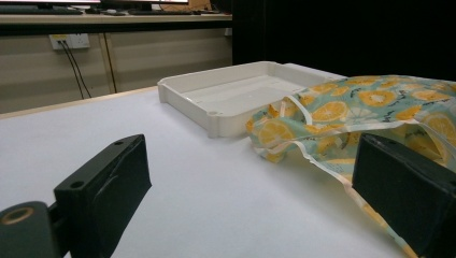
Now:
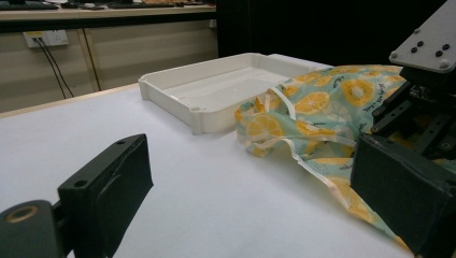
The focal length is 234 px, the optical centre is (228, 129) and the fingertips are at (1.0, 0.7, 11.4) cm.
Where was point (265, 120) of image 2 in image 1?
[273, 127]
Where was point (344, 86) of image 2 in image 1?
[362, 95]
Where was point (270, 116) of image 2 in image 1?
[279, 122]
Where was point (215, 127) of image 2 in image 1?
[231, 131]
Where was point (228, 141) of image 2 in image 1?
[243, 145]
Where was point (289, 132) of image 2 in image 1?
[299, 134]
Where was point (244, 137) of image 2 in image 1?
[258, 144]
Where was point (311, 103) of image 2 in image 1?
[328, 113]
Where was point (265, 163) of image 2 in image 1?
[279, 169]
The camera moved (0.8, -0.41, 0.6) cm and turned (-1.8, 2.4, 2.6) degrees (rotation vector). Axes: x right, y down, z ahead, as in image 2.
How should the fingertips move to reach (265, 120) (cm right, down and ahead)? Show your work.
Same point in image 1: (273, 127)
Lens distortion: small
With the camera's turn undone = (273, 127) rotated by (1.8, -2.4, -2.6) degrees = (263, 118)
Disparity in x = 263 − 265 = -2 px, too small to triangulate
Depth ≈ 28.5 cm
Right of the camera = (x − centre x) × depth / focal length = (265 − 228) × 28.5 / 234 = 4.5 cm
Down from the camera = (y − centre y) × depth / focal length = (120 − 129) × 28.5 / 234 = -1.1 cm
From the fingertips = (right, down, depth) − fingertips = (4.5, -1.1, 28.5) − (1.0, 0.7, 11.4) = (3.5, -1.8, 17.1) cm
Between the fingers? no
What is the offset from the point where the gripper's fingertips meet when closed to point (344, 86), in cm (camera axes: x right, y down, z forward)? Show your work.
Same point in image 1: (362, 95)
Lens distortion: small
With the camera's turn undone = (362, 95) rotated by (1.8, -2.4, -2.6) degrees = (348, 83)
Disparity in x = 348 − 344 = 4 px, too small to triangulate
Depth ≈ 28.9 cm
Right of the camera ≈ 14.5 cm
Down from the camera ≈ -5.3 cm
From the fingertips = (right, down, depth) − fingertips = (14.5, -5.3, 28.9) − (1.0, 0.7, 11.4) = (13.5, -6.0, 17.5) cm
Between the fingers? no
